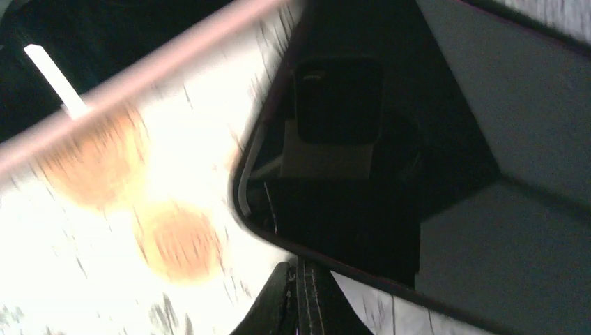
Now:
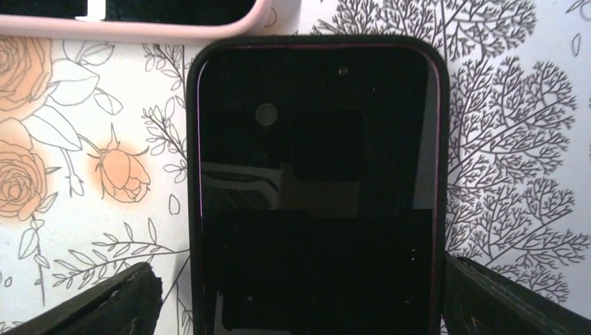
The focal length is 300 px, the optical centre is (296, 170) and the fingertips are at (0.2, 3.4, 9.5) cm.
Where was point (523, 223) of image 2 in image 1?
out of view
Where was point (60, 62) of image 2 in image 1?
[145, 109]
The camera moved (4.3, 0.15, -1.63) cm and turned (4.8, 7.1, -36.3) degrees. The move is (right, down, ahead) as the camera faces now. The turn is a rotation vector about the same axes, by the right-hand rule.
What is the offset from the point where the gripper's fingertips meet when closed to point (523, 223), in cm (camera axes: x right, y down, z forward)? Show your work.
Match in image 1: out of view, so can't triangulate
Estimated depth ≈ 9.8 cm
Right of the camera = (x - centre x) * depth / focal length = (523 - 296) * 9.8 / 300 = 7.4 cm
Down from the camera = (y - centre y) * depth / focal length = (223 - 170) * 9.8 / 300 = 1.7 cm
Offset = (right, down, depth) - fingertips = (7.4, 1.7, 9.8) - (0.2, 3.4, 9.5) = (7.2, -1.7, 0.3) cm
Between the fingers? no
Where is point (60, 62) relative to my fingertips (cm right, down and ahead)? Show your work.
Match in image 1: (145, 109)
Lens distortion: small
Without the rotation = (145, 109) rotated by (-4.8, -7.1, 36.3) degrees = (164, 39)
Parallax in x = 164 - 60 = 104 px
Pixels from centre = 164 - 296 = -132 px
Depth = (focal length * move right - pixels from centre * move ahead) / parallax = (300 * 4.3 - (-132) * (-1.63)) / 104 = (1290 - 215.16) / 104 = 1074.84 / 104 = 10.3 cm
Right of the camera = (x - centre x) * depth / focal length = (60 - 296) * 10.3 / 300 = -8.1 cm
Down from the camera = (y - centre y) * depth / focal length = (62 - 170) * 10.3 / 300 = -3.7 cm
Offset = (right, down, depth) - fingertips = (-8.1, -3.7, 10.3) - (0.2, 3.4, 9.5) = (-8.3, -7.1, 0.8) cm
Between the fingers? no
